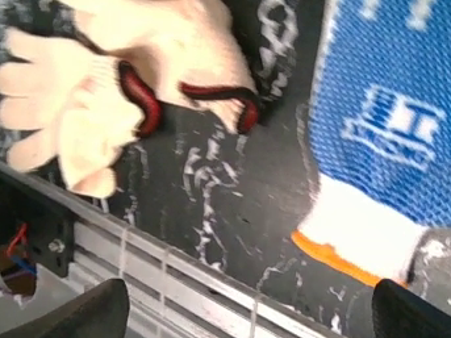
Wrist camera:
- To close the gap between the white glove near <145, 11> and the blue-dotted glove near <437, 117> by moving only the blue-dotted glove near <437, 117>, which way should the arm slide it in the image, left or right?
- left
- If a divider is placed between the white glove near <145, 11> and the blue-dotted glove near <437, 117>, on which side of it in the image does the white glove near <145, 11> end up, left or right?
- left
